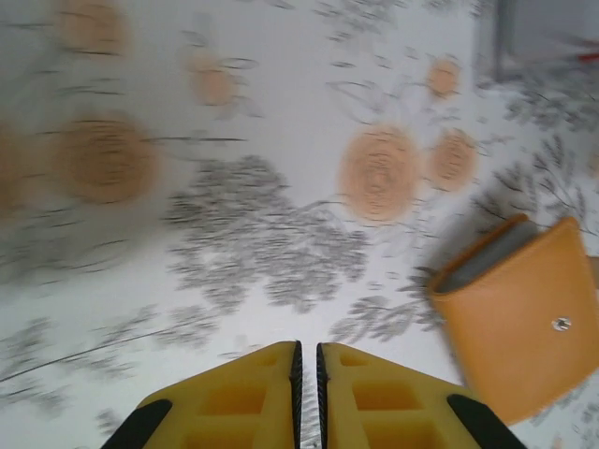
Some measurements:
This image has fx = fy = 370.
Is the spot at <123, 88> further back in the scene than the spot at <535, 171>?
No
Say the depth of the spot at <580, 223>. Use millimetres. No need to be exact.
229 mm
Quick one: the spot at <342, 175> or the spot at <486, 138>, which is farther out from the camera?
The spot at <486, 138>
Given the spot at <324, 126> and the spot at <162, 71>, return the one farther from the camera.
The spot at <324, 126>
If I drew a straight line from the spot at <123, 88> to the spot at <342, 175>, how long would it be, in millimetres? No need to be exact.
85 mm
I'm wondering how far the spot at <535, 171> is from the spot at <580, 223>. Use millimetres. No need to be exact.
60 mm
